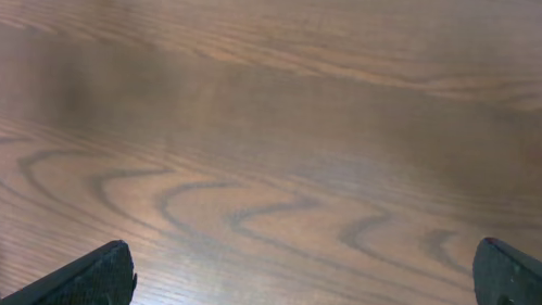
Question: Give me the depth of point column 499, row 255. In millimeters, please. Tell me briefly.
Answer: From the lens, point column 499, row 255 is about 81 millimeters away.

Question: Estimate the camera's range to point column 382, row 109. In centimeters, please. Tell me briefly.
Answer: From the lens, point column 382, row 109 is about 46.4 centimeters away.

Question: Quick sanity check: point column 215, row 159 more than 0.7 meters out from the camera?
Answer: no

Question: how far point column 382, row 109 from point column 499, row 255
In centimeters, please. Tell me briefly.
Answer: The distance from point column 382, row 109 to point column 499, row 255 is 40.3 centimeters.

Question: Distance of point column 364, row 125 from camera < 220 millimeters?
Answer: no

